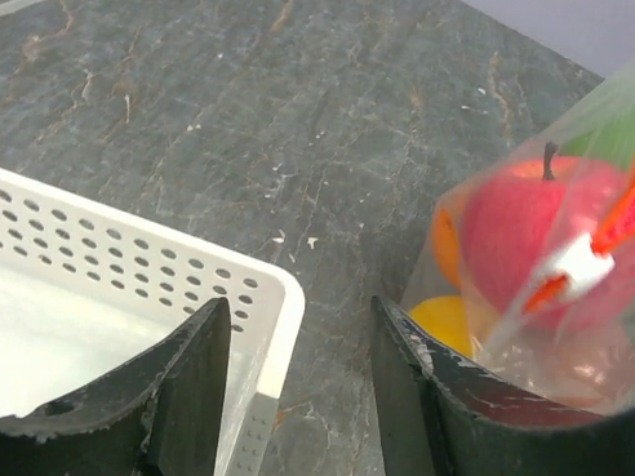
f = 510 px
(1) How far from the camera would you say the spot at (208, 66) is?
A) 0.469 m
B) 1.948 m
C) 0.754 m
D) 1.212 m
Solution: A)
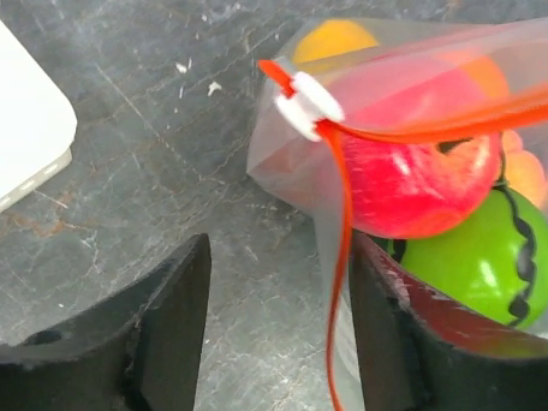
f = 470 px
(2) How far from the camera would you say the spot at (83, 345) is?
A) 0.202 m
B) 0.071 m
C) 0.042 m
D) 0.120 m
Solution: B)
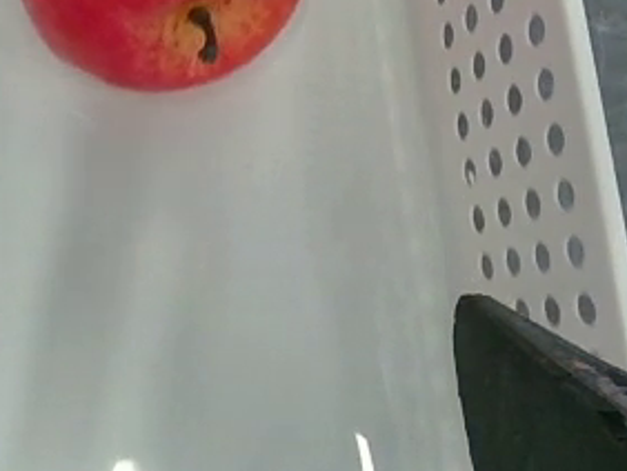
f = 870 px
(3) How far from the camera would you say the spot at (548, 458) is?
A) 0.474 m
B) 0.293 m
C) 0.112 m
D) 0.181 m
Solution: C)
